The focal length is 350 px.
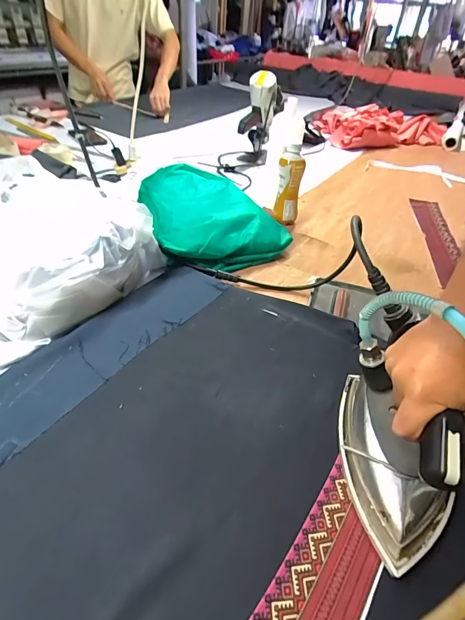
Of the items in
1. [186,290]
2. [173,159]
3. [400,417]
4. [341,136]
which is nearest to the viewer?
[400,417]

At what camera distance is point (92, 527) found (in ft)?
1.075

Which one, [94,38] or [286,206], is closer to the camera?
[286,206]

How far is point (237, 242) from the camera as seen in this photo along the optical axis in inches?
26.64

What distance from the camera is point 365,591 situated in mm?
298

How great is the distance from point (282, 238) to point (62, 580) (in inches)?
24.40

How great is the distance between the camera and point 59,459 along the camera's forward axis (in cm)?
37.5

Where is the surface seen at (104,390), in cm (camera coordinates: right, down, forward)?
(-16.1, 10.2, 44.3)

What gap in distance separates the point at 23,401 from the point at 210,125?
4.521 feet

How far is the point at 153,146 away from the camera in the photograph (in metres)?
1.124

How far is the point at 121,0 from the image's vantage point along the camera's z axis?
1.531 meters

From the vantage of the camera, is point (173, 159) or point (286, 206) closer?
point (286, 206)

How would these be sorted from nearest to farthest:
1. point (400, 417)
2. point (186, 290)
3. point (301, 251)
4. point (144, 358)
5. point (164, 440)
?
point (400, 417), point (164, 440), point (144, 358), point (186, 290), point (301, 251)

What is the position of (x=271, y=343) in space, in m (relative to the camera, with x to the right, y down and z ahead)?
(0.057, 0.050, 0.512)

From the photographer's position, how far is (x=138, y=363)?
0.479 meters

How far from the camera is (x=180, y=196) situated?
754mm

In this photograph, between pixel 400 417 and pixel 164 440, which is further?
pixel 164 440

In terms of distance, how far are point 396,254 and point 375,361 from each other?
46.9cm

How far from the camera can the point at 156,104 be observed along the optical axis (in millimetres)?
1500

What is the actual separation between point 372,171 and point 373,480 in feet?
3.651

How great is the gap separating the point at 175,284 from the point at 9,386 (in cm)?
27.8

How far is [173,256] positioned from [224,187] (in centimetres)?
25.0

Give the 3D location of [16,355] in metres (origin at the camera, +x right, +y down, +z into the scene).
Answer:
(-0.298, 0.062, 0.485)
